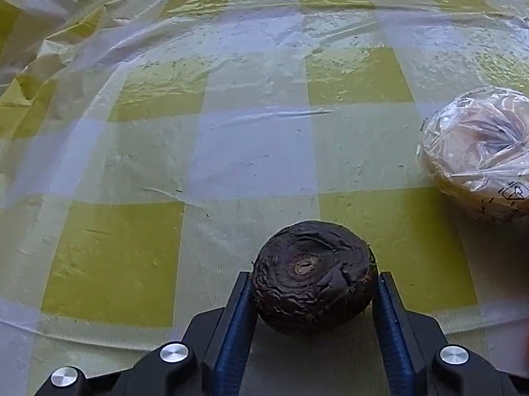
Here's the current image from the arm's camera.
> If the camera turned toward the yellow checked plastic cloth at (130, 64) and badly overshot, from which edge of the view would the yellow checked plastic cloth at (130, 64) leave, right or left?
right
> Gust hitting the yellow checked plastic cloth at (130, 64) on its outward-facing side: would it move left or right in the photo?
right
